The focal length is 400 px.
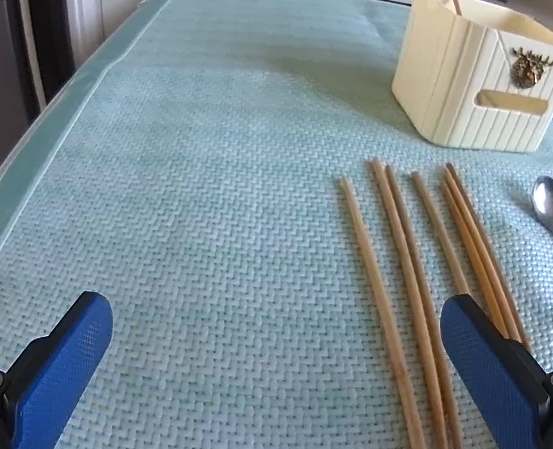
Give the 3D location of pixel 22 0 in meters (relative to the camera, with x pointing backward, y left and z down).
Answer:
(-0.618, 0.550, -0.462)

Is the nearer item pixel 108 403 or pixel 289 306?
pixel 108 403

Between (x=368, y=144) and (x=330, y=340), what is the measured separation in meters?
0.196

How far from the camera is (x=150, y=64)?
41.5 cm

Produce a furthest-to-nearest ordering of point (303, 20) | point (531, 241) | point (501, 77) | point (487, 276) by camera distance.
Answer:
point (303, 20) → point (501, 77) → point (531, 241) → point (487, 276)

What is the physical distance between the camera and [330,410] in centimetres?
17.8

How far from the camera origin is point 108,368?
180 mm

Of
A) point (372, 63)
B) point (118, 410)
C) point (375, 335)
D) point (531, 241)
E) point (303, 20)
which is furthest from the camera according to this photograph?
point (303, 20)

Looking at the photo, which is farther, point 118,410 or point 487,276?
point 487,276

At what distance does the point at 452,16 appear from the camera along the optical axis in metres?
0.277

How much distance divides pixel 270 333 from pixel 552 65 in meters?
0.336

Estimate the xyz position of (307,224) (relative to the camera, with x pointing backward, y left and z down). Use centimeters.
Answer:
(-26.7, -2.1, 0.0)

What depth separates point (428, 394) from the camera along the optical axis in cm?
18.4

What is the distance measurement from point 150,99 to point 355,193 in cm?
22.0

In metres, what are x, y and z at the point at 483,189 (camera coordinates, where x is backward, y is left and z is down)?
(-0.309, -0.179, -0.027)

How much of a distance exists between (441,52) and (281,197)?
19.5 centimetres

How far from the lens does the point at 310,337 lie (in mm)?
207

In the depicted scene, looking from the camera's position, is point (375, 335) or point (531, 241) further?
point (531, 241)

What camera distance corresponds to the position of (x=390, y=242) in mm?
261

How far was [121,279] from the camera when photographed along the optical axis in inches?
8.62

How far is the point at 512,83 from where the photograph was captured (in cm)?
29.9

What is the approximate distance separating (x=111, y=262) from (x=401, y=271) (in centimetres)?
18.0

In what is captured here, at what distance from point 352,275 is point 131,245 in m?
0.138
